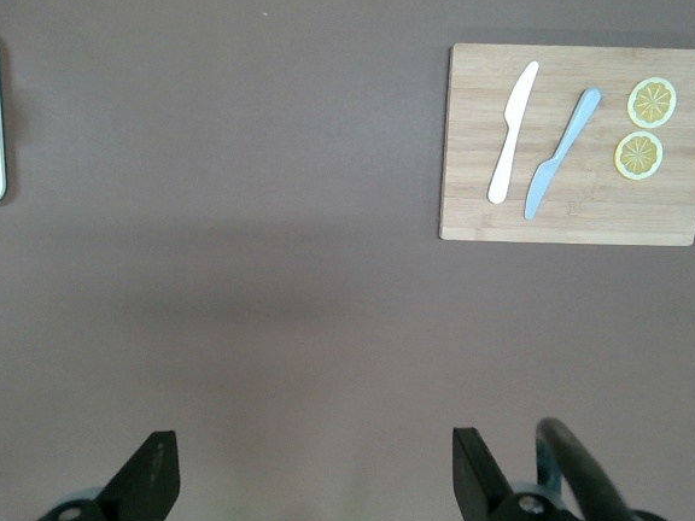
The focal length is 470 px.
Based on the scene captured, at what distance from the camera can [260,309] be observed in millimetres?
633

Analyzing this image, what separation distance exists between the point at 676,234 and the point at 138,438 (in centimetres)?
79.1

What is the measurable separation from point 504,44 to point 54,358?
72.6 centimetres

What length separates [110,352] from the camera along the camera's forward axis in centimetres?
64.7

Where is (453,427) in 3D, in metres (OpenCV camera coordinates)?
(0.151, 0.238, 0.662)

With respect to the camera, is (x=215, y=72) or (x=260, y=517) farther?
(x=260, y=517)

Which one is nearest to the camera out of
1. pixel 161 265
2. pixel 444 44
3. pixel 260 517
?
pixel 444 44

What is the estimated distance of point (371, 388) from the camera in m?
0.65

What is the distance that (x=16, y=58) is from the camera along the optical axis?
0.58 m

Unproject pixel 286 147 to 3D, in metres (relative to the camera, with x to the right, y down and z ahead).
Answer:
(-0.077, -0.143, 0.594)

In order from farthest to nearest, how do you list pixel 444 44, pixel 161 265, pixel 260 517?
pixel 260 517
pixel 161 265
pixel 444 44

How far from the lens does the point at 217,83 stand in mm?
581

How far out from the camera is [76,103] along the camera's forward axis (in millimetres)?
587

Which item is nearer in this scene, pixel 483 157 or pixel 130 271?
pixel 483 157

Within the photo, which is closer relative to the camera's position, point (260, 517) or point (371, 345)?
point (371, 345)

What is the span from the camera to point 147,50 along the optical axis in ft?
1.88

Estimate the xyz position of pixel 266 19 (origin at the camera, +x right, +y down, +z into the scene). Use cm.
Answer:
(-9.9, -29.2, 56.6)

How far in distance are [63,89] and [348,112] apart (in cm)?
36.0

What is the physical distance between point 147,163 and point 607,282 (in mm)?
625

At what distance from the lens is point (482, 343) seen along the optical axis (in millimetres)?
638

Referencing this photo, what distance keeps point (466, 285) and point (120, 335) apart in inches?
18.89

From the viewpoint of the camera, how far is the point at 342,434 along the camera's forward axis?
66.5cm

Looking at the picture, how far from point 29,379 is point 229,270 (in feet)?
1.10
